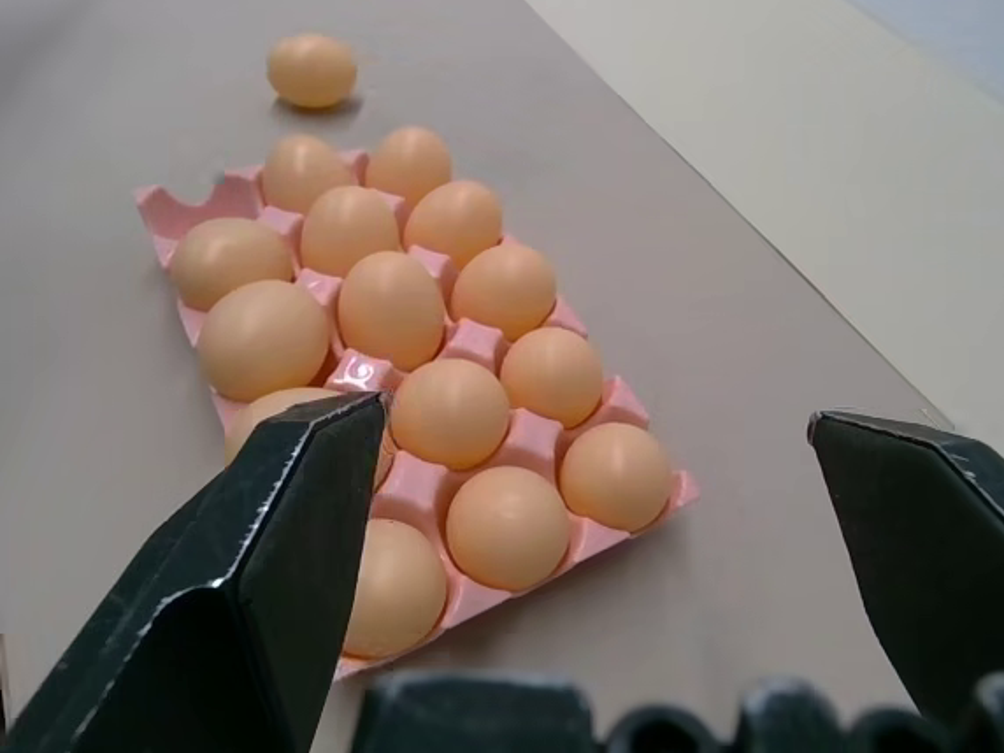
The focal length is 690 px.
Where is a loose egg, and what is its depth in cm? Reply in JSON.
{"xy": [311, 69], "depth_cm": 38.8}
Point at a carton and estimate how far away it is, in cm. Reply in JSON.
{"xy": [220, 199], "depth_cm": 31.5}
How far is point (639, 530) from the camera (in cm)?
24.8
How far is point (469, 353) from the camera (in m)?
0.270
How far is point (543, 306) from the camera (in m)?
0.288
